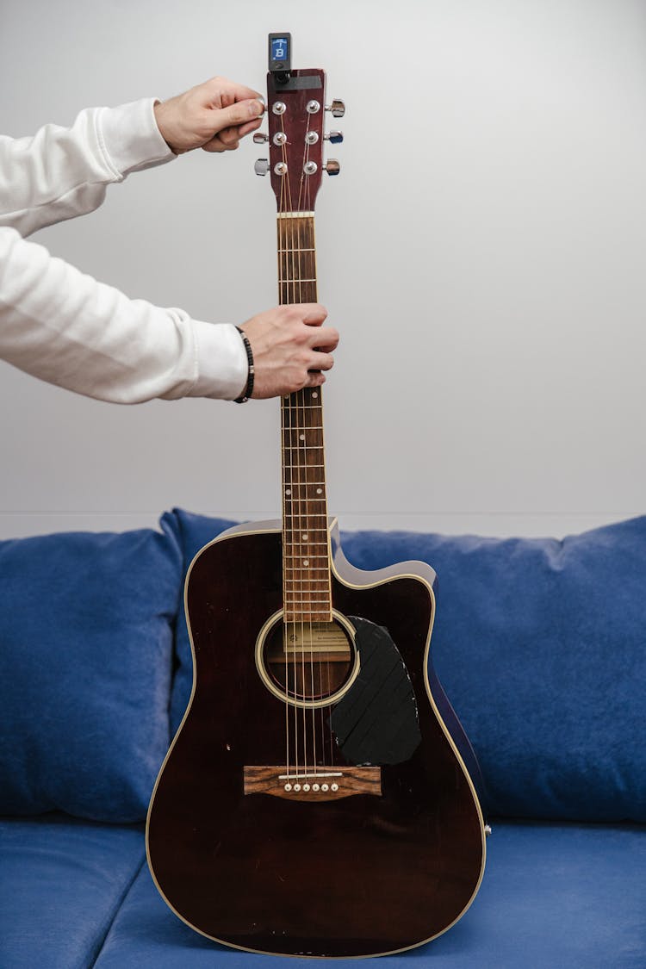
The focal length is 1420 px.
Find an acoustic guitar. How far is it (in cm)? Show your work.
Position in the image: (309, 692)
Opposite edges: (282, 35), (322, 951)
Apparent size = √((322 − 282)² + (951 − 35)²) = 917 px
Real size ≈ 106.5 cm
Distance from the camera = focal length × real size / apparent size = 1420 × 106.5 / 917 = 164.9 cm
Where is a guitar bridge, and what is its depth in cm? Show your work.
Position in the image: (313, 782)
Opposite edges: (244, 781), (381, 782)
Apparent size = √((381 − 244)² + (782 − 781)²) = 137 px
Real size ≈ 15.7 cm
Distance from the camera = focal length × real size / apparent size = 1420 × 15.7 / 137 = 162.7 cm
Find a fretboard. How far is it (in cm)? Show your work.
Position in the image: (301, 449)
Opposite edges: (295, 216), (307, 620)
Apparent size = √((307 − 295)² + (620 − 216)²) = 404 px
Real size ≈ 47.9 cm
Distance from the camera = focal length × real size / apparent size = 1420 × 47.9 / 404 = 168.4 cm
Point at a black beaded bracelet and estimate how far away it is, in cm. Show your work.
Position in the image: (251, 369)
Opposite edges: (243, 330), (246, 402)
Apparent size = √((246 − 243)² + (402 − 330)²) = 72 px
Real size ≈ 8.0 cm
Distance from the camera = focal length × real size / apparent size = 1420 × 8.0 / 72 = 157.8 cm
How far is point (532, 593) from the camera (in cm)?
189.7
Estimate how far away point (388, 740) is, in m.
1.635
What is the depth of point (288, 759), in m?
1.649
